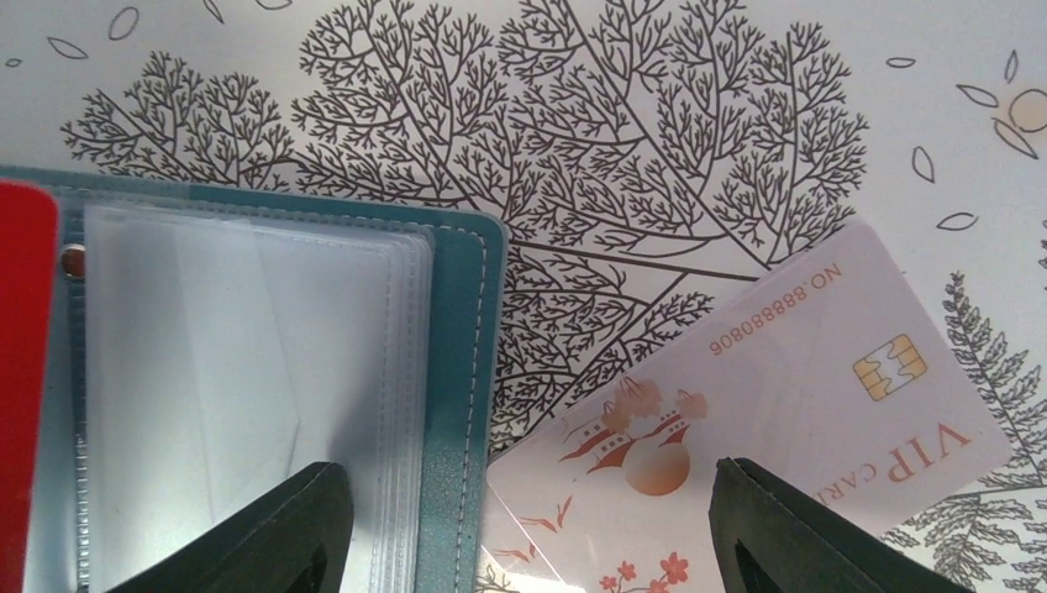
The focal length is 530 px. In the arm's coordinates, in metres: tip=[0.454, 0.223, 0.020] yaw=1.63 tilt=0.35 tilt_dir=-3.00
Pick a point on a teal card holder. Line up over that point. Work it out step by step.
Teal card holder: pixel (467, 235)
Where the gripper would land: (538, 468)
Offset right in the image ≈ -0.012 m
Offset up in the image ≈ 0.046 m
Image right, in the arm's axes = (cos(yaw), sin(yaw)) = (cos(1.63), sin(1.63)) = (-0.059, 0.998)
Image up, in the arm's axes = (-sin(yaw), cos(yaw)) = (-0.998, -0.059)
Move = offset right * image right + offset up * image up = -0.012 * (-0.059, 0.998) + 0.046 * (-0.998, -0.059) = (-0.045, -0.015) m
Target = tip + move = (0.454, 0.223) + (-0.045, -0.015) = (0.409, 0.208) m
Length of the move = sqrt((-0.045)^2 + (-0.015)^2) = 0.047 m
Lined up to begin with (within 0.02 m)? 0.047 >= 0.02, so no
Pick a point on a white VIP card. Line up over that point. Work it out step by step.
White VIP card: pixel (813, 383)
Where the gripper would land: (538, 468)
Offset right in the image ≈ 0.052 m
Offset up in the image ≈ 0.017 m
Image right, in the arm's axes = (cos(yaw), sin(yaw)) = (cos(1.63), sin(1.63)) = (-0.059, 0.998)
Image up, in the arm's axes = (-sin(yaw), cos(yaw)) = (-0.998, -0.059)
Move = offset right * image right + offset up * image up = 0.052 * (-0.059, 0.998) + 0.017 * (-0.998, -0.059) = (-0.020, 0.051) m
Target = tip + move = (0.454, 0.223) + (-0.020, 0.051) = (0.434, 0.274) m
Length of the move = sqrt((-0.020)^2 + 0.051^2) = 0.055 m
Lined up to begin with (within 0.02 m)? 0.055 >= 0.02, so no
